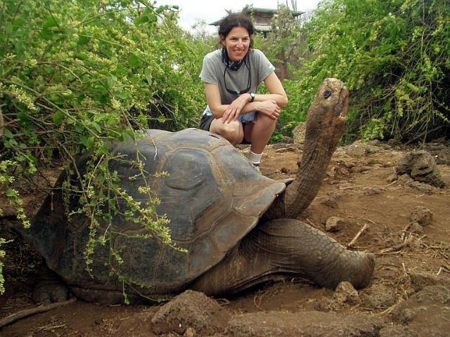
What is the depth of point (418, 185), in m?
4.23
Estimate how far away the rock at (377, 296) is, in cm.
238.7
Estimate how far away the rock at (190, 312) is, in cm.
218.9
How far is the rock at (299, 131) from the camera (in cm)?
775.4
